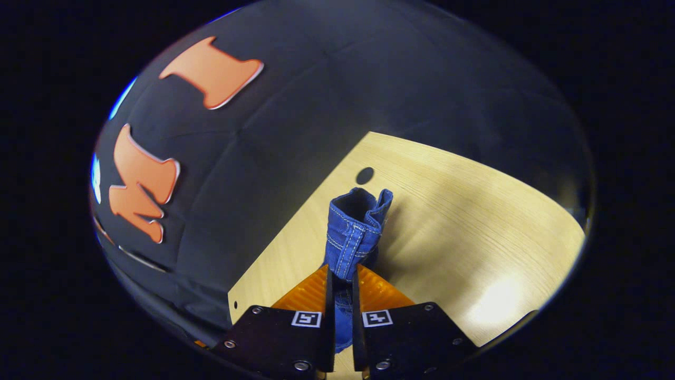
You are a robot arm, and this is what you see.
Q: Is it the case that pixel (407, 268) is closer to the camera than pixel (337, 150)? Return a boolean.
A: true
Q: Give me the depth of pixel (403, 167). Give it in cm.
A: 35.5 centimeters from the camera.
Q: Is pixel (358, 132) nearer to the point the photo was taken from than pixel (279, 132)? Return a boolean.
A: false
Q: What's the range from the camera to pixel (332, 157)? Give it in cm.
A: About 51.9 centimeters from the camera.
